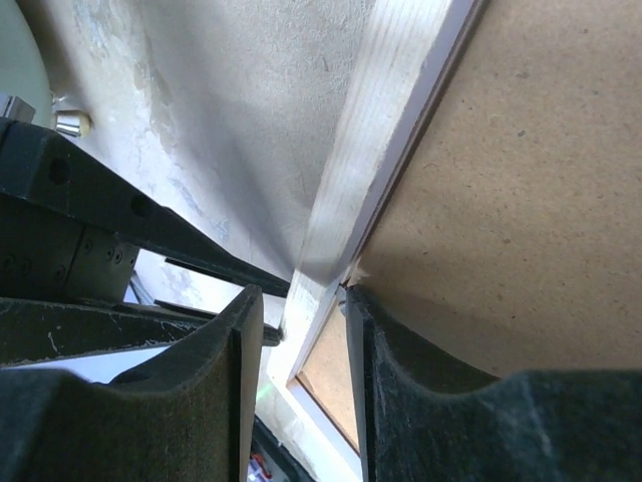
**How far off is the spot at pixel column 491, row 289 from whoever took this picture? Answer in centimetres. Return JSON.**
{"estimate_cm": 10.7}

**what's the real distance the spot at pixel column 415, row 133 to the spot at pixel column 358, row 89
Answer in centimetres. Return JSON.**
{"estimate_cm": 1.6}

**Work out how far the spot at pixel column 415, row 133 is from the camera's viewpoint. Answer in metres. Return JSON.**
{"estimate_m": 0.100}

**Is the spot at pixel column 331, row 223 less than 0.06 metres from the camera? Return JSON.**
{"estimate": false}

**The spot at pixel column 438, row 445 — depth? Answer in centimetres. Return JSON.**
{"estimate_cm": 5.3}

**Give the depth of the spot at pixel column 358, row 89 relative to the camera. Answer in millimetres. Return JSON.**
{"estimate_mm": 101}

